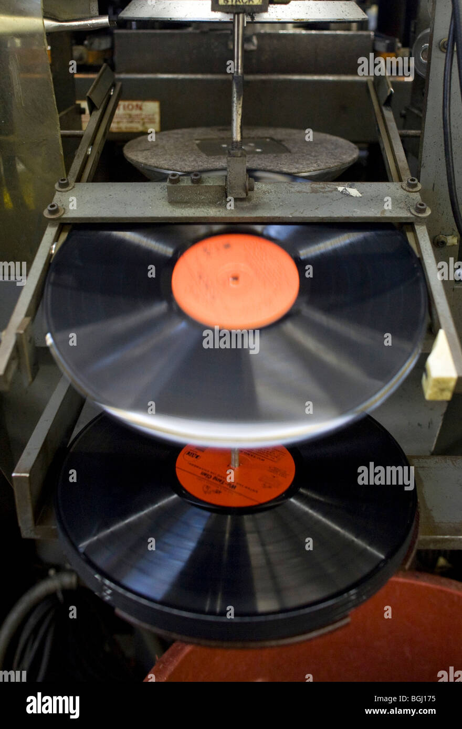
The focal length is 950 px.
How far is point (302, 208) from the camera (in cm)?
82.1
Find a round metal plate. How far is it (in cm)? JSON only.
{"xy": [254, 144], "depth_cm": 106.6}
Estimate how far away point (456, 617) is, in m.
0.946
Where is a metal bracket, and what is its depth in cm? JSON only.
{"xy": [43, 459], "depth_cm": 83.3}
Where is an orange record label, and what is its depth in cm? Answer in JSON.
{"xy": [235, 281], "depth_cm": 79.4}
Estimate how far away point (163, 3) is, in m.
0.934
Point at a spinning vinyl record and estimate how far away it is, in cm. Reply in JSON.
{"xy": [237, 326], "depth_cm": 76.2}
